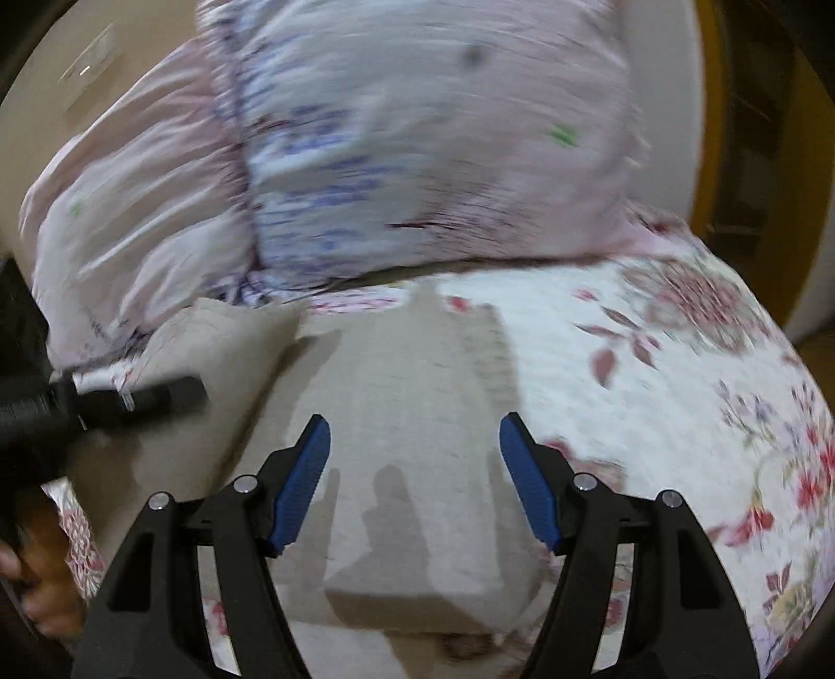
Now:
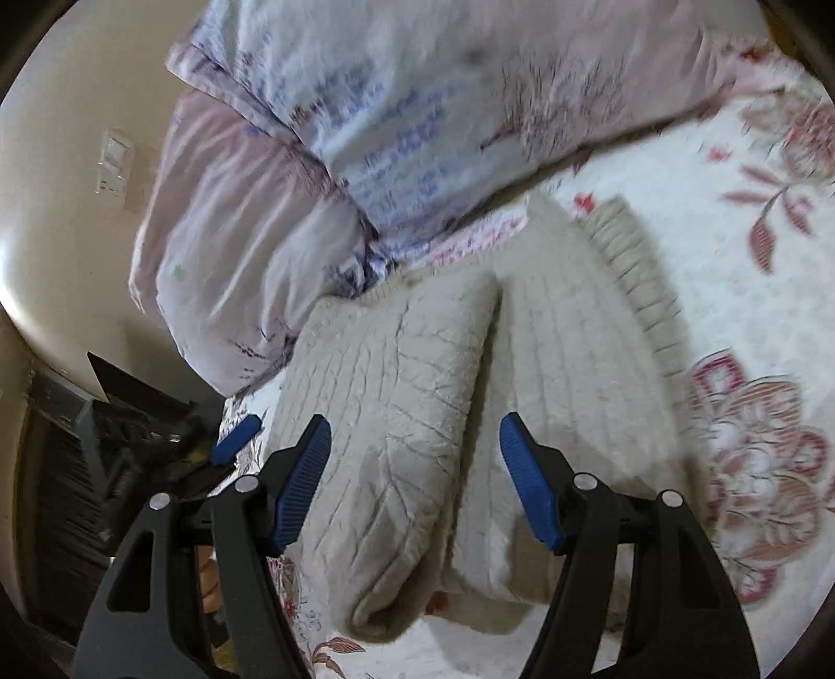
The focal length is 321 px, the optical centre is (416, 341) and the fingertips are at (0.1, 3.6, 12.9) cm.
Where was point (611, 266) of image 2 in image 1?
[472, 353]
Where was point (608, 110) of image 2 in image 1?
[510, 237]
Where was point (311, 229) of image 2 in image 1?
[210, 233]
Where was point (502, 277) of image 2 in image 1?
[369, 341]
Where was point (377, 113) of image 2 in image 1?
[324, 159]
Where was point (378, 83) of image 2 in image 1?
[344, 134]
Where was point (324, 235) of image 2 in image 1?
[217, 244]
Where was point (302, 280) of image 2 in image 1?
[179, 277]
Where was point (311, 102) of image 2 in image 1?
[280, 118]
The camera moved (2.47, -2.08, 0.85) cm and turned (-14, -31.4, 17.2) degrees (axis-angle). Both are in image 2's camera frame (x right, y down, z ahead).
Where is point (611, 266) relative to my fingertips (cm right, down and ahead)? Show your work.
Match in image 1: (472, 353)
Lens distortion: too large to triangulate
Depth by eye ≈ 13.8 cm
Right of the camera ≈ 10.0 cm
Down from the camera ≈ -3.8 cm
From the fingertips = (right, down, depth) - fingertips = (10.0, -3.8, 13.8) - (0.1, 3.6, 12.9) = (9.9, -7.4, 0.9) cm
Between the fingers? no
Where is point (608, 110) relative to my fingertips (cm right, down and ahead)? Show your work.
Match in image 1: (510, 237)
Lens distortion: too large to triangulate
Depth by eye ≈ 15.4 cm
Right of the camera ≈ 13.9 cm
Down from the camera ≈ -16.7 cm
From the fingertips = (right, down, depth) - fingertips = (13.9, -16.7, 15.4) - (0.1, 3.6, 12.9) = (13.8, -20.3, 2.5) cm
Between the fingers? no
